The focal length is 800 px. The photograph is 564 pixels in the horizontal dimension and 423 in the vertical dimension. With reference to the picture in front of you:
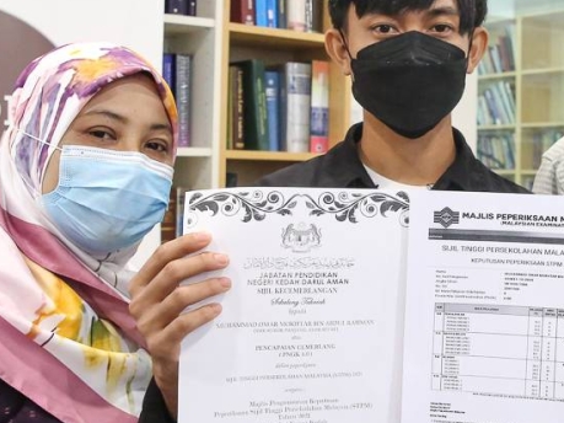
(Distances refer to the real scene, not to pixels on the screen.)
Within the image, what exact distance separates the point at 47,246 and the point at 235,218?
0.44 meters

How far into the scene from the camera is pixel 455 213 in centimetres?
101

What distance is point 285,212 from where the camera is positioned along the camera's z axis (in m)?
1.03

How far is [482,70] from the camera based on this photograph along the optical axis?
17.8 feet

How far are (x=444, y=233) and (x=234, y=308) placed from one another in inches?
11.2

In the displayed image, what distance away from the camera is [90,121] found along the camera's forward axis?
1.34 metres

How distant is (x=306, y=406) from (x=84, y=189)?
0.52 metres

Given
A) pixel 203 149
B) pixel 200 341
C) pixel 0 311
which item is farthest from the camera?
pixel 203 149

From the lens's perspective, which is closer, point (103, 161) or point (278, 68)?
point (103, 161)

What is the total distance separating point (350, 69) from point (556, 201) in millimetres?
487

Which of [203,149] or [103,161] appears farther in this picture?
[203,149]

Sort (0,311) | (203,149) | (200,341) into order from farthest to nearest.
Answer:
(203,149), (0,311), (200,341)

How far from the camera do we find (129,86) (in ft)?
4.47

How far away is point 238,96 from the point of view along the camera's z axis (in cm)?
329

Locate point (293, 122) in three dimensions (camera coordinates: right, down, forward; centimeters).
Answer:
(5, -38, 336)

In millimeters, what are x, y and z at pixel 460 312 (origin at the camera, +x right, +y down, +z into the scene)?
(230, 130, 1020)

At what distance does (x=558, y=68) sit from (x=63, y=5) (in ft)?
11.2

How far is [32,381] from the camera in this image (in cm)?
122

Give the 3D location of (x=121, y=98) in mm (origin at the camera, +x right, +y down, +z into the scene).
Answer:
(-263, -187, 1347)

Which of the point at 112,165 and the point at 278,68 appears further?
the point at 278,68

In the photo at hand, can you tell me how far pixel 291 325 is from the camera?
3.41 feet

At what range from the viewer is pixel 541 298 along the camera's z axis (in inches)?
39.2

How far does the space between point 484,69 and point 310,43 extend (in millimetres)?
2454
